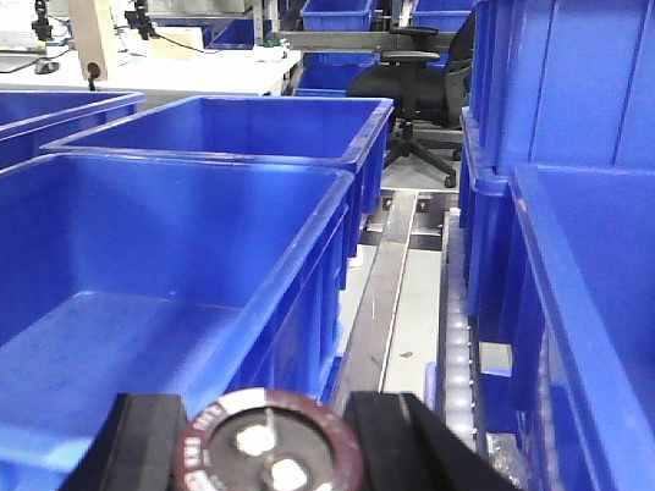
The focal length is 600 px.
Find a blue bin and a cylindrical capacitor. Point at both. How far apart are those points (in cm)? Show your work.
Blue bin: at (59, 283), depth ≈ 63.2 cm
Cylindrical capacitor: at (268, 463), depth ≈ 8.8 cm
Offset across the image ≈ 21.4 cm
Depth offset = 63.2 - 8.8 = 54.4 cm
Straight-line distance = √(offset across the image² + depth offset²) = √(21.4² + 54.4²) = 58.5 cm
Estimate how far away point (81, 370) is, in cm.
53.2
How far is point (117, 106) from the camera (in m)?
0.986
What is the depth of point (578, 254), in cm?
50.5
